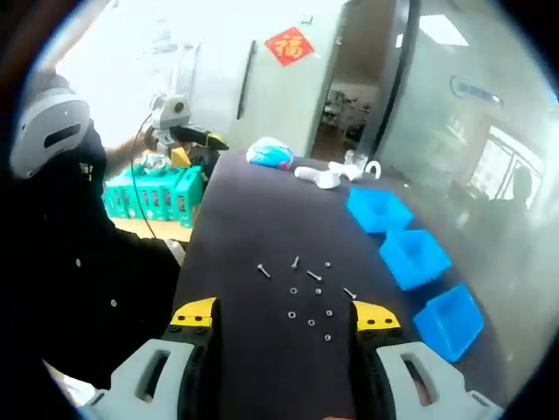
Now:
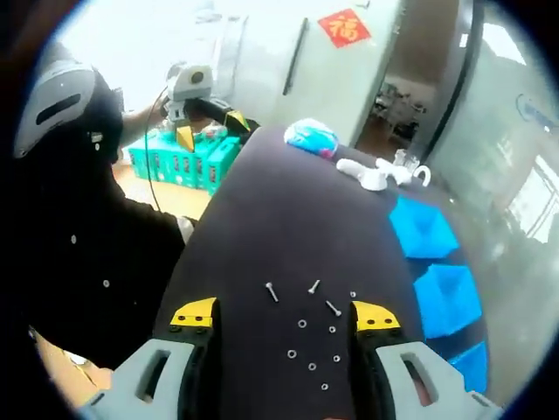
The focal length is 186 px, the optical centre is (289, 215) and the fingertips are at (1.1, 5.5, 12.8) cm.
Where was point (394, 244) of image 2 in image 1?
[356, 228]
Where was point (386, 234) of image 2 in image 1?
[347, 222]
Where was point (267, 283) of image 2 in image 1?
[259, 265]
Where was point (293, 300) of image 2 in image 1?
[282, 275]
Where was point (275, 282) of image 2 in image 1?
[264, 264]
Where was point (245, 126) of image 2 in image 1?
[225, 144]
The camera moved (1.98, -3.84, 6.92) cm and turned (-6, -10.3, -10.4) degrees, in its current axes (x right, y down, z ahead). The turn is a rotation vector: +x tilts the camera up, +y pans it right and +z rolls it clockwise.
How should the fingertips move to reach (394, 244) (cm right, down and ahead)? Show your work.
Match in image 1: (356, 228)
Lens distortion: too large to triangulate
Depth by eye ≈ 31.1 cm
Right of the camera ≈ 20.1 cm
Down from the camera ≈ 5.5 cm
Offset = (right, down, depth) − fingertips = (20.1, 5.5, 31.1) − (1.1, 5.5, 12.8) = (19.0, 0.0, 18.3) cm
If I closed now, would that point be between the fingertips? no
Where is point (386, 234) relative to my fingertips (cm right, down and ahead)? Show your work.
Match in image 1: (347, 222)
Lens distortion: too large to triangulate
Depth by eye ≈ 32.5 cm
Right of the camera ≈ 19.0 cm
Down from the camera ≈ 3.7 cm
Offset = (right, down, depth) − fingertips = (19.0, 3.7, 32.5) − (1.1, 5.5, 12.8) = (17.9, -1.8, 19.7) cm
If I closed now, would that point be between the fingertips? no
